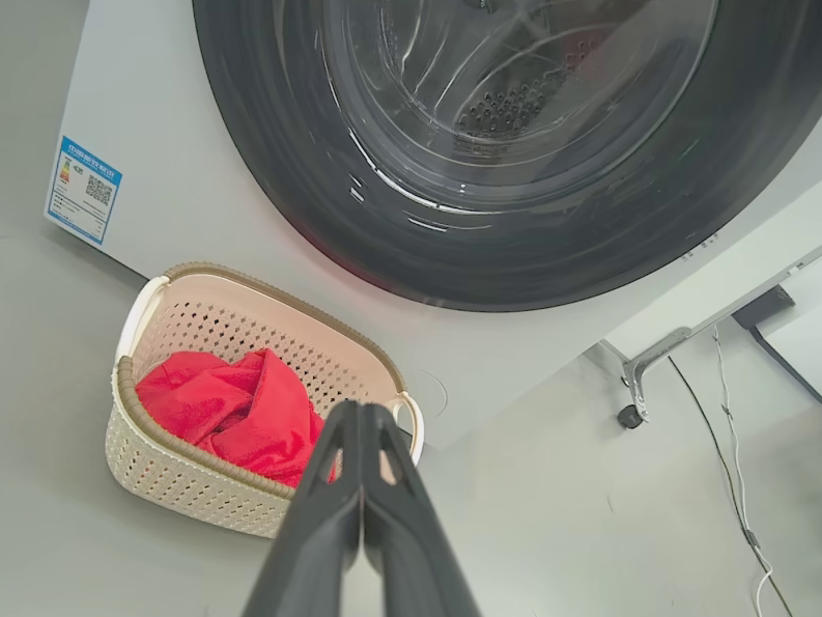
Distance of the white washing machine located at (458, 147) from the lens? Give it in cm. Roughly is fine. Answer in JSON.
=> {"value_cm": 46}
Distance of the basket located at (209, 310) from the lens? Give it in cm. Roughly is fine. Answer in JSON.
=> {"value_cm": 52}
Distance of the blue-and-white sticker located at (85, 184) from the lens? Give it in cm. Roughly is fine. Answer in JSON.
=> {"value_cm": 51}
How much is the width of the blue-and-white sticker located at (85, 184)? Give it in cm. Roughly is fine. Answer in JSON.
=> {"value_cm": 7}
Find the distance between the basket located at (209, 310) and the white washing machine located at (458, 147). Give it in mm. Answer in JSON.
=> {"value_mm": 287}
